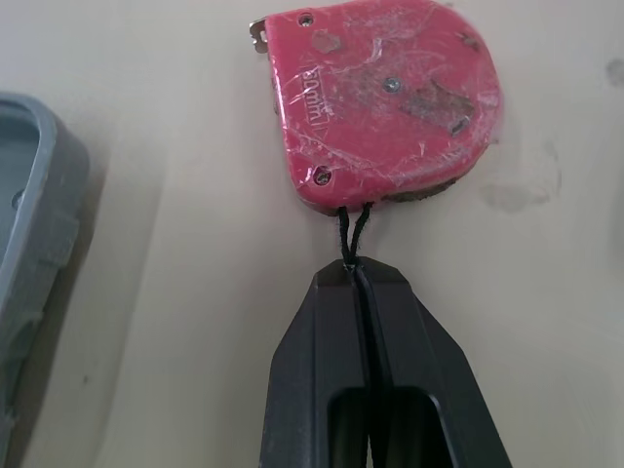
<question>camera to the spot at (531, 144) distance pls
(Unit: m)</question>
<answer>Roughly 0.111m.</answer>
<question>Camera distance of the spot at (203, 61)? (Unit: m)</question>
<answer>Roughly 0.123m.</answer>
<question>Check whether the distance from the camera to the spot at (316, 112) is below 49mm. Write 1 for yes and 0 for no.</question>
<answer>0</answer>
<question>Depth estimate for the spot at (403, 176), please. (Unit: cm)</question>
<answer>Roughly 9.3cm.</answer>
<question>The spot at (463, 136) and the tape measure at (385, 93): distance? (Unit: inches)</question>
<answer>Roughly 0.9in.</answer>
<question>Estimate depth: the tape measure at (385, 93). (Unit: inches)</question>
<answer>Roughly 3.9in.</answer>
